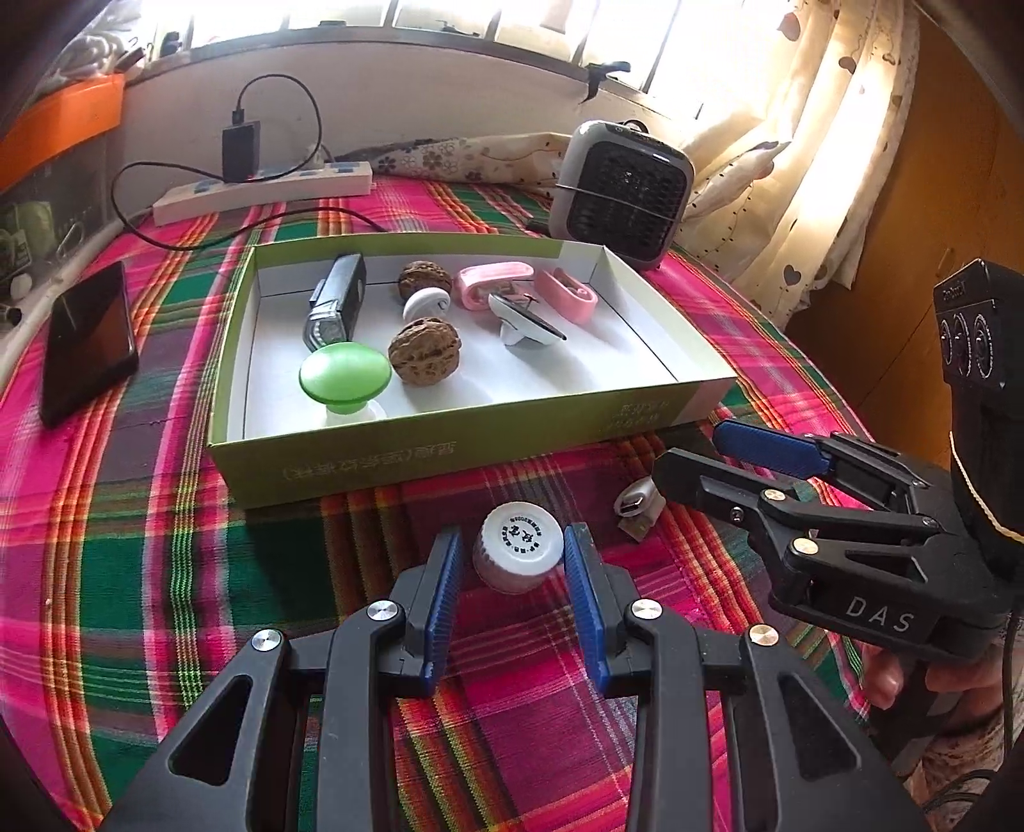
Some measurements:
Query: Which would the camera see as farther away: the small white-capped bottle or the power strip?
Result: the power strip
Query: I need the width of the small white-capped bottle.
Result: about 0.030 m
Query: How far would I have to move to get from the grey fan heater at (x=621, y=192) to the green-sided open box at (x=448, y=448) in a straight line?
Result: about 0.285 m
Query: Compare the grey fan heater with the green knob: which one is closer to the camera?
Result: the green knob
